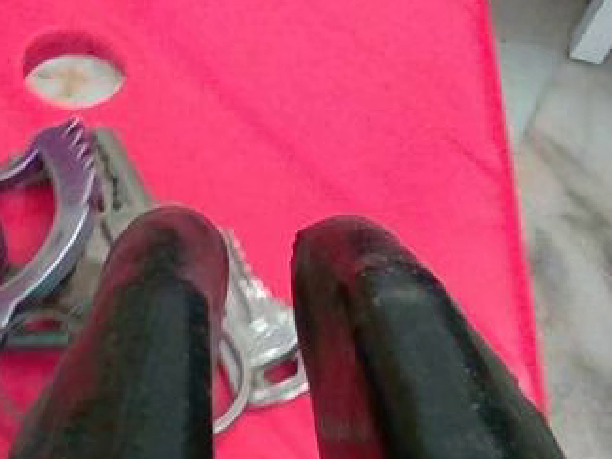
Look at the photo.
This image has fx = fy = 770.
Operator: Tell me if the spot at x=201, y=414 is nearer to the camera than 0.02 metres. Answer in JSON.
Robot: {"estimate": false}
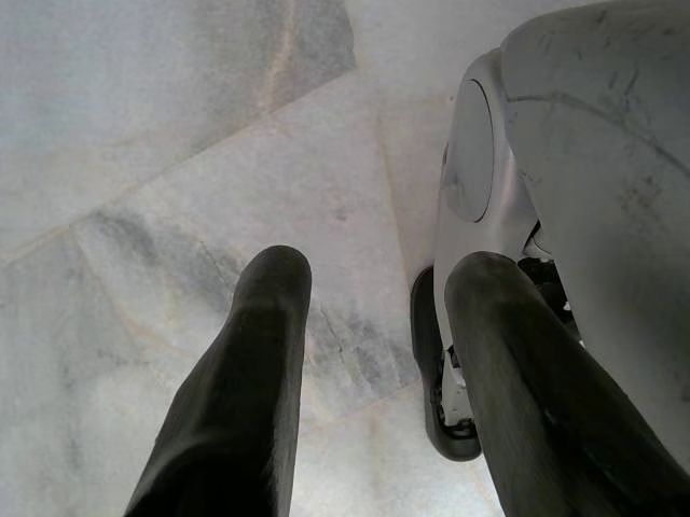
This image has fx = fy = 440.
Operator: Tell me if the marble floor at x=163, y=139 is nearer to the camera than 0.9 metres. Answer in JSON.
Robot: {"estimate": true}
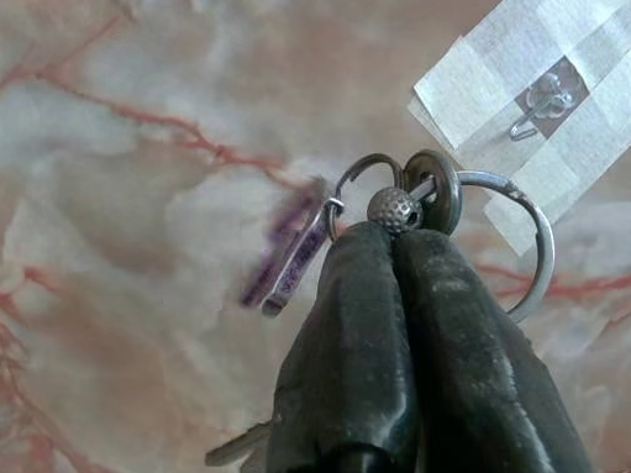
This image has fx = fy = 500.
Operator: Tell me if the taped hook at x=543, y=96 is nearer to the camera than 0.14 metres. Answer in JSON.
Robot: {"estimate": false}
